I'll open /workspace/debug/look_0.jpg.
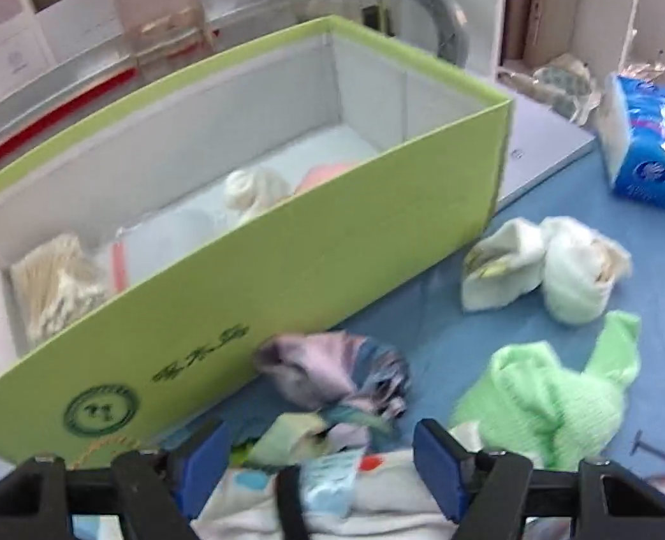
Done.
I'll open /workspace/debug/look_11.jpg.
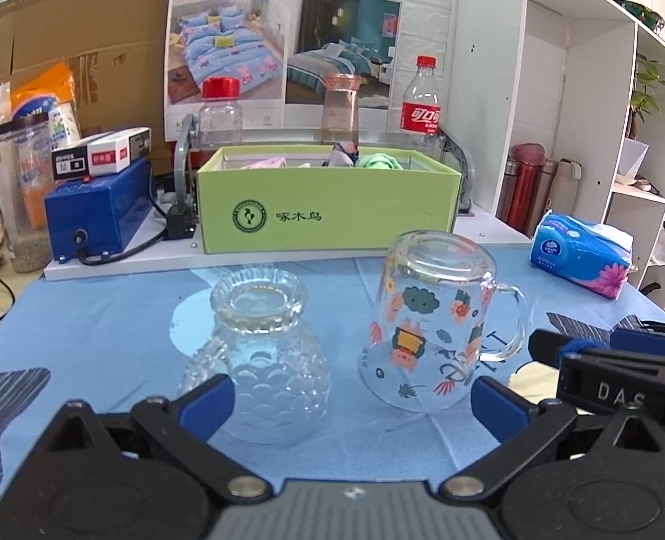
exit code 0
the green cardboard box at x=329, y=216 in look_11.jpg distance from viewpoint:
0.381 metres.
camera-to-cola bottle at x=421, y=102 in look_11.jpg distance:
0.521 metres.
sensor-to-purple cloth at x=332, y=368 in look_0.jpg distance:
0.202 metres.
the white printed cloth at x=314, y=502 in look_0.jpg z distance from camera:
0.131 metres.
